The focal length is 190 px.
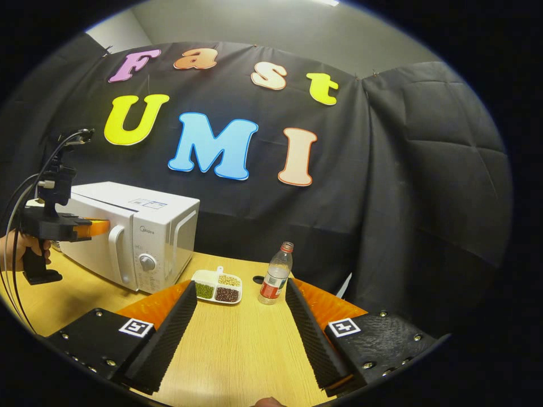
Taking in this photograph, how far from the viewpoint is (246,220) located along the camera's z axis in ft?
2.603

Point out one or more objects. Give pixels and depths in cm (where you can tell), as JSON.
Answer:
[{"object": "microwave", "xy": [145, 226], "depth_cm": 28.1}, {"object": "table", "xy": [229, 350]}, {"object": "plastic bottle", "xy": [275, 274], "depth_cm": 44.3}]

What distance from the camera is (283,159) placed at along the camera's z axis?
2.658 feet

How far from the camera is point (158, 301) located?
3.43 inches

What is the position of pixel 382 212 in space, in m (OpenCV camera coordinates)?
(0.497, 0.039, 0.698)

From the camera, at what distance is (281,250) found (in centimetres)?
45.6

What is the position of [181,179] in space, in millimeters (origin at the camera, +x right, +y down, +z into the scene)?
(-387, -122, 714)

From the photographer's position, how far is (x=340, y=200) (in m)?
0.844

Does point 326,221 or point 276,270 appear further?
point 326,221

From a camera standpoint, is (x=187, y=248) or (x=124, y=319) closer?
(x=124, y=319)

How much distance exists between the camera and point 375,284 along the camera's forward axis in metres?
0.659

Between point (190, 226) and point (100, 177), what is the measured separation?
24.97 inches

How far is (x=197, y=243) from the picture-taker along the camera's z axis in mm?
756

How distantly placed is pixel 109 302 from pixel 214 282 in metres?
0.309

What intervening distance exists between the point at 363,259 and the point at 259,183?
61.3 cm

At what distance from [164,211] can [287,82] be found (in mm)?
971

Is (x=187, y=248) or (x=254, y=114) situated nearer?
(x=187, y=248)

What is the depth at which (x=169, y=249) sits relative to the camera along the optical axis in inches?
13.23
